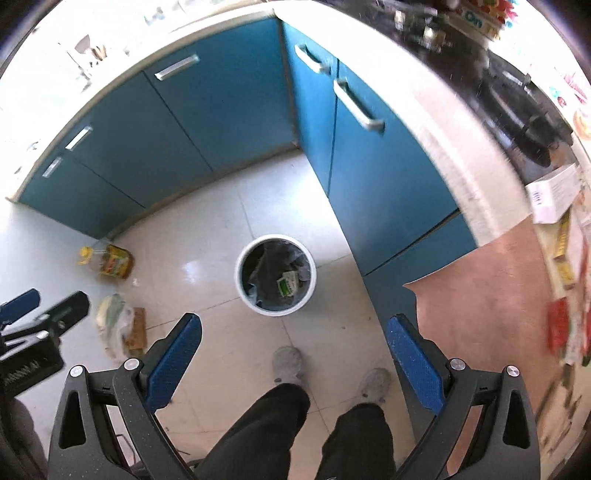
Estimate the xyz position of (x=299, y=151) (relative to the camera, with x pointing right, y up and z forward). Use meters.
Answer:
(0.026, 0.506, 1.075)

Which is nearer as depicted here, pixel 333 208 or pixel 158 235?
pixel 333 208

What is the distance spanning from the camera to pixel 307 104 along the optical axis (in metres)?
0.603

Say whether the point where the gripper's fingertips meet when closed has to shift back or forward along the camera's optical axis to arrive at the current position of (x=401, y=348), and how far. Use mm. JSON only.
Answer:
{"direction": "back", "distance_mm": 36}

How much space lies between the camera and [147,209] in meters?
1.017

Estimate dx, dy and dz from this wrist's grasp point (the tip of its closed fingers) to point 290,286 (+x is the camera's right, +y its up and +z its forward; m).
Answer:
(-0.012, -0.084, 0.643)

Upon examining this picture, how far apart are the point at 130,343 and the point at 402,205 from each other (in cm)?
117.5

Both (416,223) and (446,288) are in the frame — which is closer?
(446,288)

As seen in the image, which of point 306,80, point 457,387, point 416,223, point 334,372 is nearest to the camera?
point 457,387

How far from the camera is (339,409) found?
785 millimetres

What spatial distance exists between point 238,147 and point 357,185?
2.032 feet

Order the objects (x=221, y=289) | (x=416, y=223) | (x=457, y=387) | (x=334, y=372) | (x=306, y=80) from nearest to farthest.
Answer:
(x=457, y=387), (x=416, y=223), (x=306, y=80), (x=334, y=372), (x=221, y=289)

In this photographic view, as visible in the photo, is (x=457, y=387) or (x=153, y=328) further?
(x=153, y=328)

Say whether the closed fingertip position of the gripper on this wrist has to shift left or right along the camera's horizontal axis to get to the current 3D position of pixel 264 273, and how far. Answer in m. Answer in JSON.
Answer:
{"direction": "left", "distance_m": 0.101}

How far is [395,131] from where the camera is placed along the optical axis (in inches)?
10.51

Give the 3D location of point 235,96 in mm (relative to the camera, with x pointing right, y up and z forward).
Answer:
(-203, 535, 636)

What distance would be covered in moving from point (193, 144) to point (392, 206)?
778 mm

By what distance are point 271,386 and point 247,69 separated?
1.192 m

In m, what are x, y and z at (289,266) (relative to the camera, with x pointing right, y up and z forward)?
(-0.014, -0.052, 0.789)

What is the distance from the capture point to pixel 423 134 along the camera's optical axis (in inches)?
8.05

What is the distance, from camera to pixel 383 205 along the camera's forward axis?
42.7 cm

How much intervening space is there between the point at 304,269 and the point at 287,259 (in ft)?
0.239

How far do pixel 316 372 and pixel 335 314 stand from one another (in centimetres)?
25.5

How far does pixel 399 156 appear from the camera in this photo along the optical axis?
0.952 ft

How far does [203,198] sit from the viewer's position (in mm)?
1072

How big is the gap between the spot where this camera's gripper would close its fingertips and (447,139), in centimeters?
22.8

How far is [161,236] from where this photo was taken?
1049mm
